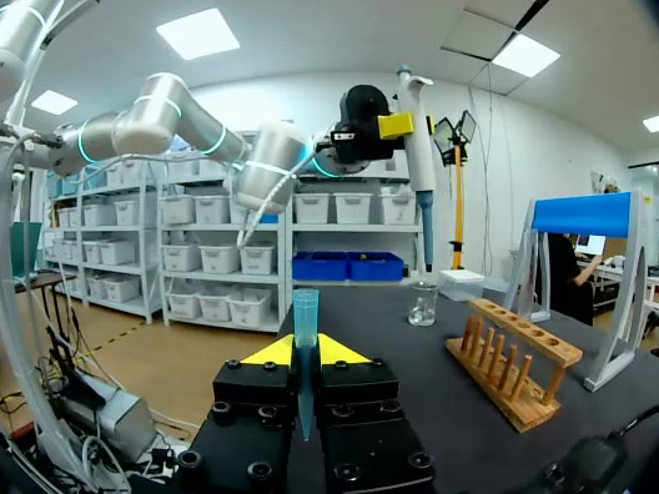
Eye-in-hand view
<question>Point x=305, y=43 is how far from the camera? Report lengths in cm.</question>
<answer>189.6cm</answer>
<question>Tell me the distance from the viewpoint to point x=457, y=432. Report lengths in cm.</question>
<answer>20.0cm</answer>
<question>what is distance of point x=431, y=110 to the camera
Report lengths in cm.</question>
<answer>239.7cm</answer>
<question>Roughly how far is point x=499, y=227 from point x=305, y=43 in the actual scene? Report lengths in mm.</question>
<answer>2731mm</answer>
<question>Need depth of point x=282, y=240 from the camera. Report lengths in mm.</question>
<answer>1992mm</answer>
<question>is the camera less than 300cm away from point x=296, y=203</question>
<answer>yes</answer>
